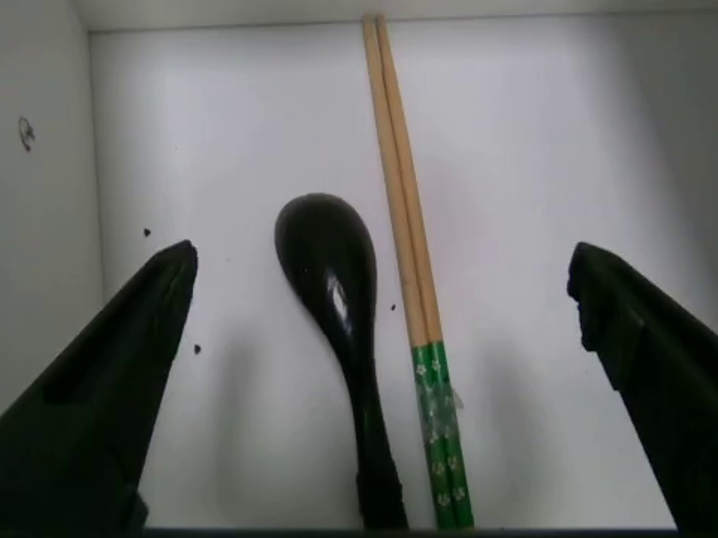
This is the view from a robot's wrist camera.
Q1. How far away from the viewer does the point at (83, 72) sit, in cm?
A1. 21.7 cm

